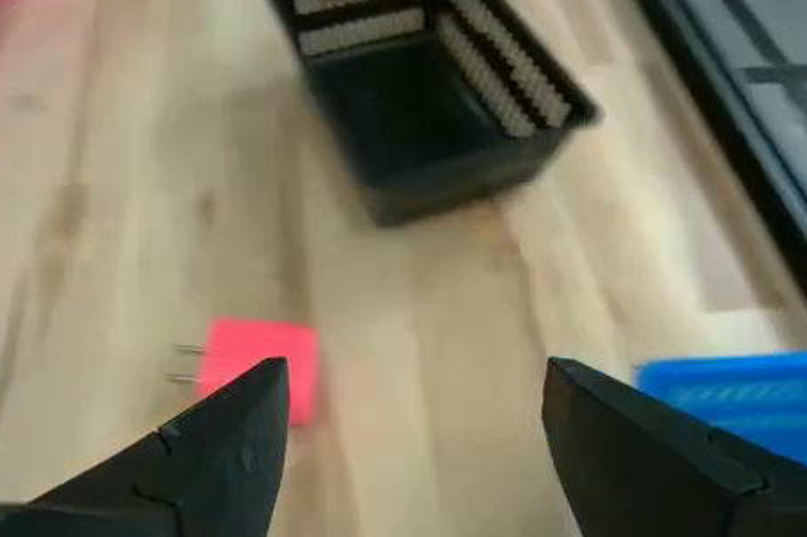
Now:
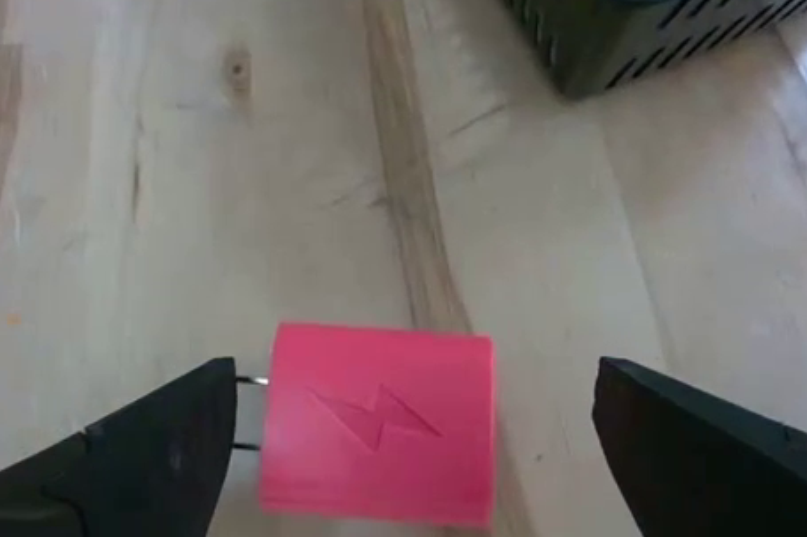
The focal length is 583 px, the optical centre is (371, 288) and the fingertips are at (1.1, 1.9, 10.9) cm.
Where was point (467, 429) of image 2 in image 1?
[301, 368]
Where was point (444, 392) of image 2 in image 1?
[292, 353]
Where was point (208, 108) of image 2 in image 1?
[190, 224]
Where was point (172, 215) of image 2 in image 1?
[164, 277]
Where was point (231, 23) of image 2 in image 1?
[207, 181]
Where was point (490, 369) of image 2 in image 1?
[315, 345]
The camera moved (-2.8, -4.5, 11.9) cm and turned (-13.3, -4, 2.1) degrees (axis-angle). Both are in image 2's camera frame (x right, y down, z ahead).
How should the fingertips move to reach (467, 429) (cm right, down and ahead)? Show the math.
Same point in image 1: (301, 368)
Lens distortion: small
Corrected for the turn = (301, 368) rotated by (13.3, 4, -2.1) degrees = (343, 234)
Disparity in y = 234 − 429 = -195 px
Pixels from centre = 234 − 288 = -54 px
Depth = (focal length × move down − pixels from centre × move ahead) ÷ disparity = (583 × (-4.5) − (-54) × 11.9) ÷ (-195) = (-2623.5 − (-642.6)) ÷ (-195) = -1980.9 ÷ (-195) = 10.2 cm
Right of the camera = (x − centre x) × depth ÷ focal length = (467 − 371) × 10.2 ÷ 583 = 1.7 cm
Down from the camera = (y − centre y) × depth ÷ focal length = (429 − 288) × 10.2 ÷ 583 = 2.5 cm
From the fingertips = (right, down, depth) − fingertips = (1.7, 2.5, 10.2) − (1.1, 1.9, 10.9) = (0.6, 0.6, -0.7) cm
Between the fingers? yes
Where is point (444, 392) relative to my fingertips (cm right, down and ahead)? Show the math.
Same point in image 1: (292, 353)
Lens distortion: small
Corrected for the turn = (292, 353) rotated by (13.3, 4, -2.1) degrees = (333, 219)
Disparity in y = 219 − 392 = -173 px
Pixels from centre = 219 − 288 = -69 px
Depth = (focal length × move down − pixels from centre × move ahead) ÷ disparity = (583 × (-4.5) − (-69) × 11.9) ÷ (-173) = (-2623.5 − (-821.1)) ÷ (-173) = -1802.4 ÷ (-173) = 10.4 cm
Right of the camera = (x − centre x) × depth ÷ focal length = (444 − 371) × 10.4 ÷ 583 = 1.3 cm
Down from the camera = (y − centre y) × depth ÷ focal length = (392 − 288) × 10.4 ÷ 583 = 1.9 cm
From the fingertips = (right, down, depth) − fingertips = (1.3, 1.9, 10.4) − (1.1, 1.9, 10.9) = (0.2, 0.0, -0.5) cm
Between the fingers? yes
